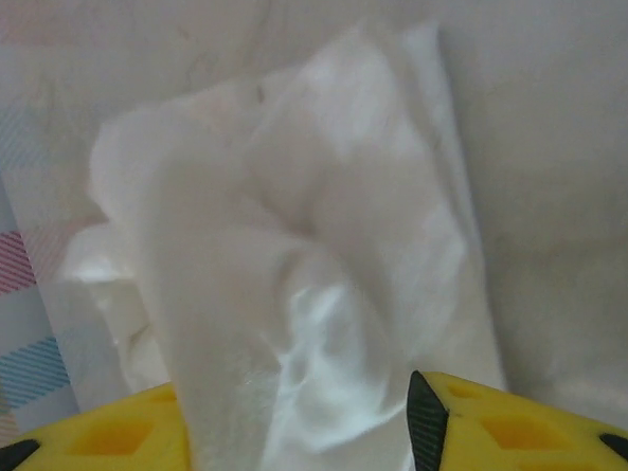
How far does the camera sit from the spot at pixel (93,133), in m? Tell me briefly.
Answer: The spot at pixel (93,133) has a depth from the camera of 0.275 meters.
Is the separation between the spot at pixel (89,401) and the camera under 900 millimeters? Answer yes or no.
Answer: Yes.
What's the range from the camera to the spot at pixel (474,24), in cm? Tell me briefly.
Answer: Looking through the camera, the spot at pixel (474,24) is about 9.7 centimeters away.
